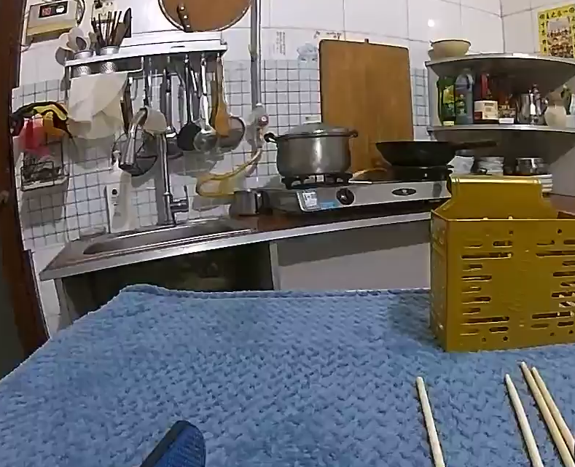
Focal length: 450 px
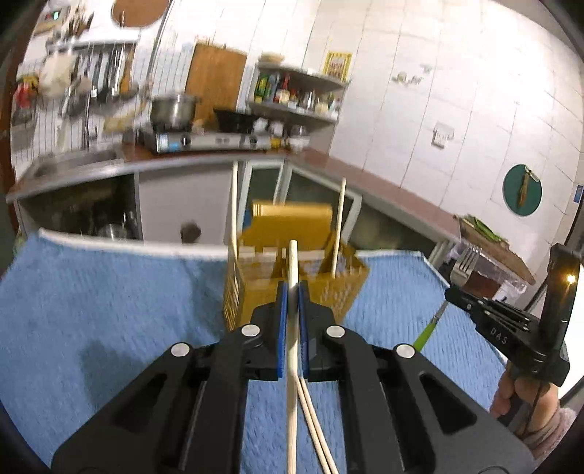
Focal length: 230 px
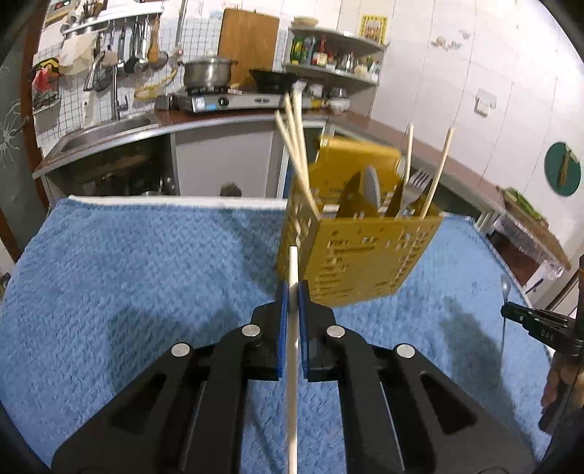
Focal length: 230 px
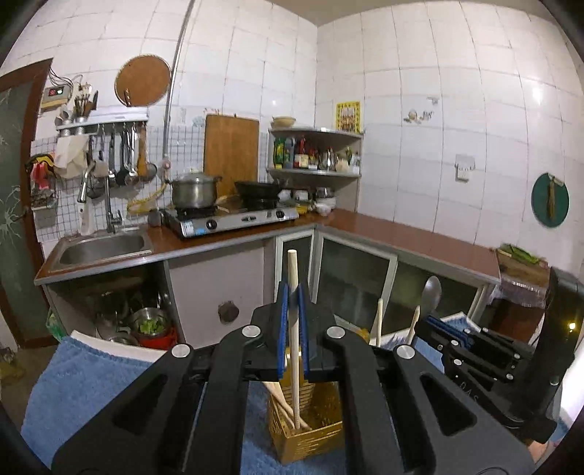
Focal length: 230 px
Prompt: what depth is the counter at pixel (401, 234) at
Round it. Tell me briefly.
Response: Maybe 1.28 meters.

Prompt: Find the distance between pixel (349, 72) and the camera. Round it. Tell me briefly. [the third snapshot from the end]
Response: 1.45 meters or so.

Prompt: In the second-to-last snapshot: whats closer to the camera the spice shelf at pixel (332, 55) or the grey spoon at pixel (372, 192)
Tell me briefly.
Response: It's the grey spoon.

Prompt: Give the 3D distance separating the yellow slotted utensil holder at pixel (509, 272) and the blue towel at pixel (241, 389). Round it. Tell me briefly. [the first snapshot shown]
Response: The distance is about 0.26 meters.

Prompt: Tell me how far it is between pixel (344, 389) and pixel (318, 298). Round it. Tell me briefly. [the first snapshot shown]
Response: 0.24 meters

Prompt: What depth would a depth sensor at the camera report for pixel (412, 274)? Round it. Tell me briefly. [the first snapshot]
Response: It's about 1.43 meters away.

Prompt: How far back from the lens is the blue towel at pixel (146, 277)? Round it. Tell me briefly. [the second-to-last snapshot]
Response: Estimated at 0.23 meters.

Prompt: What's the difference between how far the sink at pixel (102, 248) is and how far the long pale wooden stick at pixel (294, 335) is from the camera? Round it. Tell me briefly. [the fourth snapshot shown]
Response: by 0.63 meters

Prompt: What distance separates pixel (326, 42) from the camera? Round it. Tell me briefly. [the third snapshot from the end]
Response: The depth is 1.47 meters.

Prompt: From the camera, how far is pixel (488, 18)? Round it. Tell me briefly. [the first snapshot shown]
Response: About 2.04 meters.

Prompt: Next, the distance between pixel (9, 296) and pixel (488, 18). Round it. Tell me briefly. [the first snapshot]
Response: Roughly 2.53 meters in a straight line.

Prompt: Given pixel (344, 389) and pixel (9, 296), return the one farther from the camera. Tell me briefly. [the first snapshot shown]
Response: The farther one is pixel (9, 296).

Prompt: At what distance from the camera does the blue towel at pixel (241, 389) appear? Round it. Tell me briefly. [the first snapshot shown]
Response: I'd say 0.37 meters.

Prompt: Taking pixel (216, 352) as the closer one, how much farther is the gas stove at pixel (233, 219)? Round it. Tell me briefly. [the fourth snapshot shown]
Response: 1.01 meters more distance.

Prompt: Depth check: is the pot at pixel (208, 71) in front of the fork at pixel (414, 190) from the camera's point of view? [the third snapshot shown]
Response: no

